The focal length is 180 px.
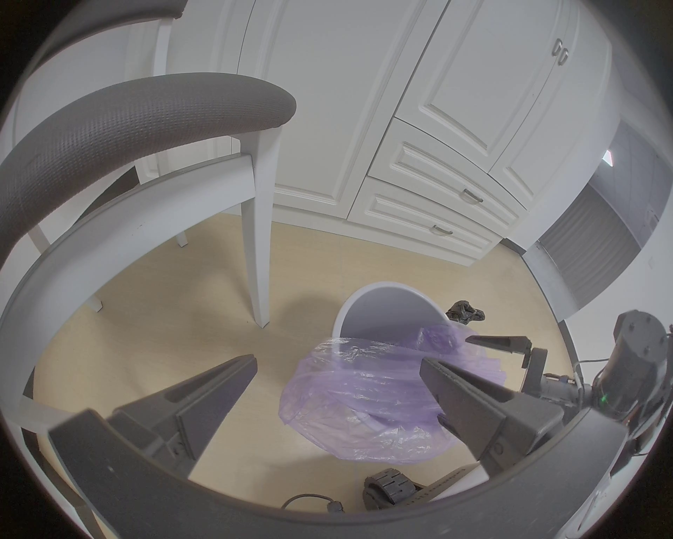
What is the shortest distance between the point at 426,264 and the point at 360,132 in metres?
0.616

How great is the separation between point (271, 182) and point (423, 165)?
1.675 ft

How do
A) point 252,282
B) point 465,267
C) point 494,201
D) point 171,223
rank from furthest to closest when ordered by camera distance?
1. point 465,267
2. point 494,201
3. point 252,282
4. point 171,223

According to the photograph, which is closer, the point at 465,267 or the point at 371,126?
the point at 371,126

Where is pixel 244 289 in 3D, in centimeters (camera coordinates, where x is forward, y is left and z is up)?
(45.6, 24.6, -5.1)

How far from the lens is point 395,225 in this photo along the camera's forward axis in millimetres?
666

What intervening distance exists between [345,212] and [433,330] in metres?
0.465

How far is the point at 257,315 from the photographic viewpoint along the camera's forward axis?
0.365 metres

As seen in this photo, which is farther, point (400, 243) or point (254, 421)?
point (400, 243)

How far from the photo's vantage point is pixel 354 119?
37.7cm

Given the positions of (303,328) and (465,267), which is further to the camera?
(465,267)

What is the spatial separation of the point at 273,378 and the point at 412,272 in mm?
622

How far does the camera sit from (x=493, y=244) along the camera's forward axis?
752mm

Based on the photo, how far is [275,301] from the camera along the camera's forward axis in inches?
18.28

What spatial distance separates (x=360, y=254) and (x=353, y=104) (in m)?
0.480

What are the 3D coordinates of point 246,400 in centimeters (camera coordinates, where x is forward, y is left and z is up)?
(30.3, 18.7, -27.0)

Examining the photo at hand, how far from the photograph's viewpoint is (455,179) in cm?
49.8

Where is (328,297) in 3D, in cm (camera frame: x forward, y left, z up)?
(52.6, 2.2, -7.8)

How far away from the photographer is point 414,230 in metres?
0.687

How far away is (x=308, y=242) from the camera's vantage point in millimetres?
634

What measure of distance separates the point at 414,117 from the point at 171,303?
0.790 meters

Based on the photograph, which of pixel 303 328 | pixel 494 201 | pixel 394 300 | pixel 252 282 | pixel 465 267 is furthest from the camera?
pixel 465 267

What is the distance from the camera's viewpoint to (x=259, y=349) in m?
0.379
